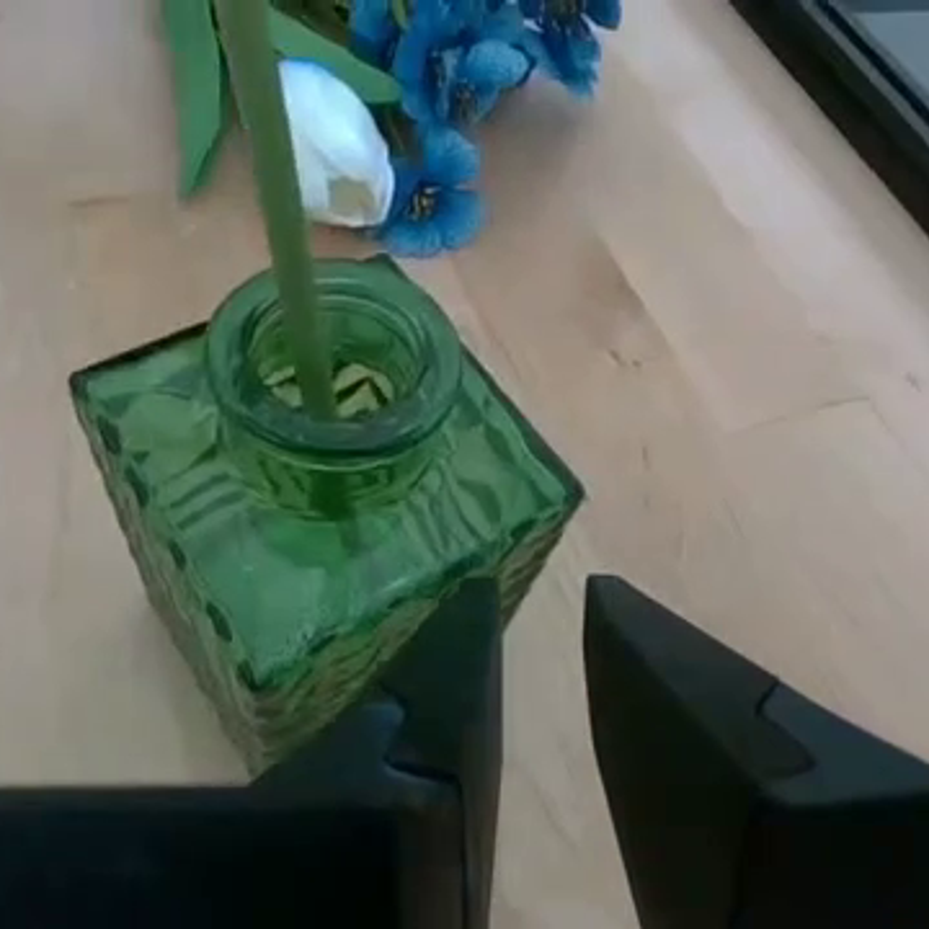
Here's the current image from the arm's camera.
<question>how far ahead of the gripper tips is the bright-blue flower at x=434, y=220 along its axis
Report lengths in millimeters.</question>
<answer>140 mm more.</answer>
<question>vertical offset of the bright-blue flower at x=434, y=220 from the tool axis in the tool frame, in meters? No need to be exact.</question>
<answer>Move the gripper 0.04 m up.</answer>
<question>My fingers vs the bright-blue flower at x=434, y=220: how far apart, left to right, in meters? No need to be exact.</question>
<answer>Around 0.02 m to the left.</answer>
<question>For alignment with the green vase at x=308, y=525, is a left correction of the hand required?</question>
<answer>yes</answer>
